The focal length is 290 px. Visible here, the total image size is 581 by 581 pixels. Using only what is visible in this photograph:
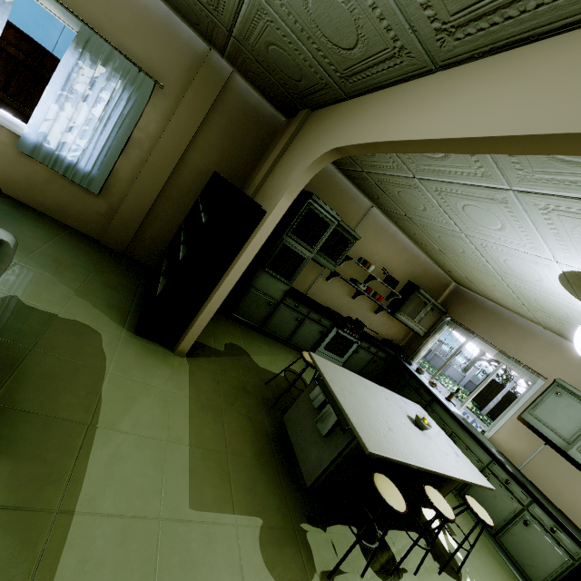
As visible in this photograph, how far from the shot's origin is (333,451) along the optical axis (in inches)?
90.7

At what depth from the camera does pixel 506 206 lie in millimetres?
2256

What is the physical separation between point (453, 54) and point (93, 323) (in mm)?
3111

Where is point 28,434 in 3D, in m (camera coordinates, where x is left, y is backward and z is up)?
(1.40, -1.55, -0.77)

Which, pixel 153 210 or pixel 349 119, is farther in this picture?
pixel 153 210

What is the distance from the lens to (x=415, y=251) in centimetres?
568

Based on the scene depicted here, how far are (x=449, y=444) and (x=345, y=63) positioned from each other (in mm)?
3852

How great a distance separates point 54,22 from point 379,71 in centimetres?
1692

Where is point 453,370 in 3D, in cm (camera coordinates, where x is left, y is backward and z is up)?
(-1573, -2805, -776)

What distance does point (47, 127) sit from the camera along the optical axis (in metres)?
3.31

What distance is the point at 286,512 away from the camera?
2.16m

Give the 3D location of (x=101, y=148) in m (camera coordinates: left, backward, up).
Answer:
(2.30, -3.52, 1.72)

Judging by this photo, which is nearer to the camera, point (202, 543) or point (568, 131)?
point (568, 131)

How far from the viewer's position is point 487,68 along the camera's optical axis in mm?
1254

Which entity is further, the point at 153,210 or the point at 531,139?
the point at 153,210

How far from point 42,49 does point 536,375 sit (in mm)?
12150

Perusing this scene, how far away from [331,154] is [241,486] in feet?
8.44

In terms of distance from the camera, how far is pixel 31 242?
297cm

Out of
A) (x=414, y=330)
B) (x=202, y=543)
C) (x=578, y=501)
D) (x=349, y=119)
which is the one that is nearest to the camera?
(x=202, y=543)

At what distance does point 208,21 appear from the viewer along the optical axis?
2.84m

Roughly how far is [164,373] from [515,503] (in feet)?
15.1

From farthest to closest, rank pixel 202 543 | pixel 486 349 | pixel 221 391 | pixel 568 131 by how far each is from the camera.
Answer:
pixel 486 349 → pixel 221 391 → pixel 202 543 → pixel 568 131

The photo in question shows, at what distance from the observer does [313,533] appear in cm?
216
